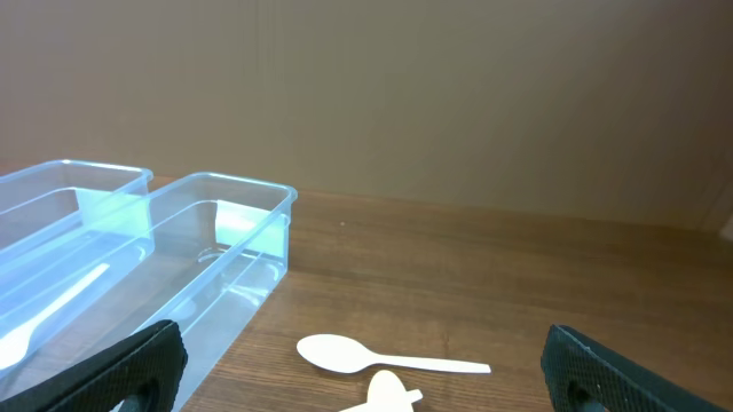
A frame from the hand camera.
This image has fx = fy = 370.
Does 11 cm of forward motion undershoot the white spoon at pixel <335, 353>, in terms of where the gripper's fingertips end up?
yes

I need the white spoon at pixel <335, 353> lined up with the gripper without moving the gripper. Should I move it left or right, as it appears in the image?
right

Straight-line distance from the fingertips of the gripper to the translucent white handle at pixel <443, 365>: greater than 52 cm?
no

